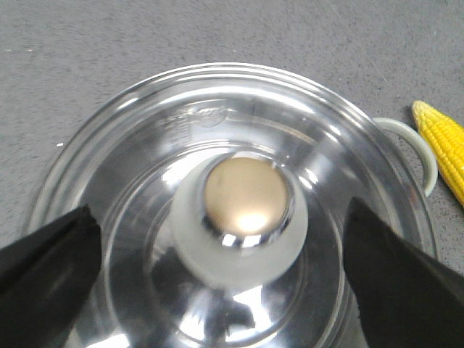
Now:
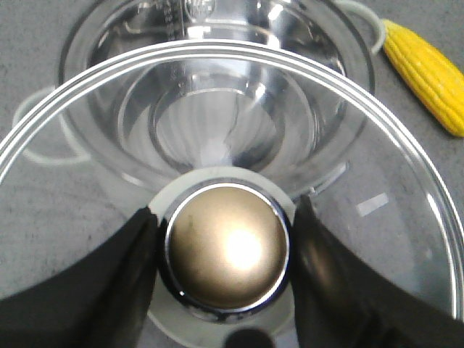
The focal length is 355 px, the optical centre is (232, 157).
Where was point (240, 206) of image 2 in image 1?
moved
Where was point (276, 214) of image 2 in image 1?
moved
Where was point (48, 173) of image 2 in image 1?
hidden
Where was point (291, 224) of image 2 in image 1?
on the gripper
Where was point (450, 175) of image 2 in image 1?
out of view
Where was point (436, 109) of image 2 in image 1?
out of view
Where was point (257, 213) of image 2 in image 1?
moved
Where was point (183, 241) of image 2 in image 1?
moved
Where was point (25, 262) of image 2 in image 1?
out of view
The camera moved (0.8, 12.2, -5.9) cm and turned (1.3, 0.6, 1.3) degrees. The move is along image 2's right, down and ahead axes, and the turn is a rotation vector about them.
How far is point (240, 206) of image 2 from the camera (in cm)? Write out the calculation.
Match in image 1: it moved, so can't triangulate
Depth by eye: about 11.6 cm
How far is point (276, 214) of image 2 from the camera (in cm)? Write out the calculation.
Match in image 1: it moved, so can't triangulate
Depth by eye: about 11.6 cm
